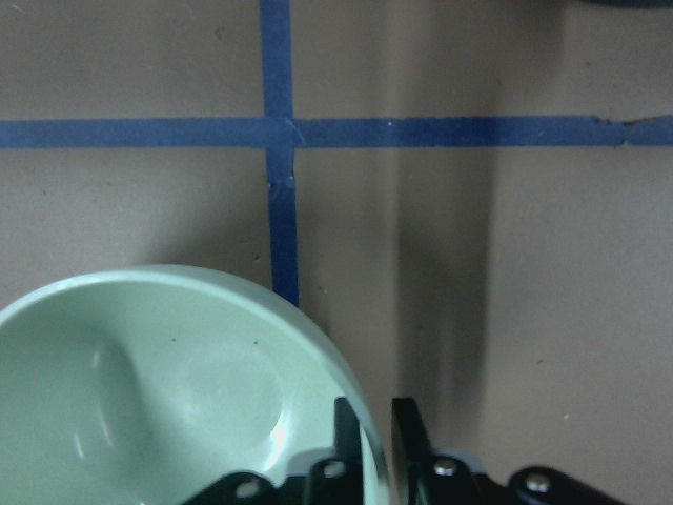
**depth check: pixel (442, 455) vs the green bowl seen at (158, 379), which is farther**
The green bowl seen at (158, 379)

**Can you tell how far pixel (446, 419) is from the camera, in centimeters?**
About 19.2 cm

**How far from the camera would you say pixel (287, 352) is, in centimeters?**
About 18.1 cm

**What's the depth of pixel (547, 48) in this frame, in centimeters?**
About 15.5 cm

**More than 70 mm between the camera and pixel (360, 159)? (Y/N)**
Y

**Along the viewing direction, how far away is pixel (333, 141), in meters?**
About 0.169 m

